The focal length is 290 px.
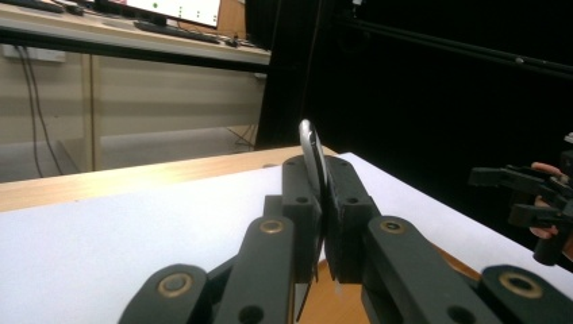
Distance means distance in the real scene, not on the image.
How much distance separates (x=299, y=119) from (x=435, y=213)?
1.192 meters

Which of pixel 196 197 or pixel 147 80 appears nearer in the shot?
pixel 196 197

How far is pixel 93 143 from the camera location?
4.500 ft

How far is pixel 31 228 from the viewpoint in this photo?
1.015ft

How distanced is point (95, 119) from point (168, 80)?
0.383 metres

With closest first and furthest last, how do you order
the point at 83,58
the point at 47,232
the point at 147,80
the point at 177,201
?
the point at 47,232, the point at 177,201, the point at 83,58, the point at 147,80

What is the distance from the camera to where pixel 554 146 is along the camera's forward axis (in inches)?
38.58

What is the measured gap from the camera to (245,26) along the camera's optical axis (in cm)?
223.1

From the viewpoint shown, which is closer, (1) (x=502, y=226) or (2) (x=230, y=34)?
(1) (x=502, y=226)

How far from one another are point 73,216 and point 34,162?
120.9 centimetres

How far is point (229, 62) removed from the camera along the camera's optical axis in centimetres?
123.1

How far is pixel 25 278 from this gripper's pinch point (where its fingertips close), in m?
0.299

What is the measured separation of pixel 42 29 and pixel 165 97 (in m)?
0.638

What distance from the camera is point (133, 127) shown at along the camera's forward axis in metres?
1.472

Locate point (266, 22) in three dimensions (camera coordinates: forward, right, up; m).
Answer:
(2.054, -0.139, 0.985)

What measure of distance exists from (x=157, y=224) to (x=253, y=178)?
0.196m

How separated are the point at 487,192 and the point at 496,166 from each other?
0.344ft

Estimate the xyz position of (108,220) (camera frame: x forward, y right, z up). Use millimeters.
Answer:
(347, -212, -70)

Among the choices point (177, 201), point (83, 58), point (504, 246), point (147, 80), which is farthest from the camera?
point (147, 80)

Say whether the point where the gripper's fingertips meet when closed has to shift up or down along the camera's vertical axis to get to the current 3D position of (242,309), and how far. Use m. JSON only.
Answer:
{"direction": "down", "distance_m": 0.016}

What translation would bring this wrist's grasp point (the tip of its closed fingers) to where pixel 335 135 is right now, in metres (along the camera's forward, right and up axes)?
(1.514, 0.262, 0.155)

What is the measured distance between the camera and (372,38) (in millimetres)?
1420

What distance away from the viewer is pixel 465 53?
1.114 m

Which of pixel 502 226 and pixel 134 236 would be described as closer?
pixel 134 236

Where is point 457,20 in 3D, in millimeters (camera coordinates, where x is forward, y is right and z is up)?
(1152, 676, 561)

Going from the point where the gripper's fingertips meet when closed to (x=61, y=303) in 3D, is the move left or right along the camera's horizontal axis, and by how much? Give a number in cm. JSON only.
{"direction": "left", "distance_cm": 20.2}

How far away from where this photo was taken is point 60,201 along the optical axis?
0.381 meters
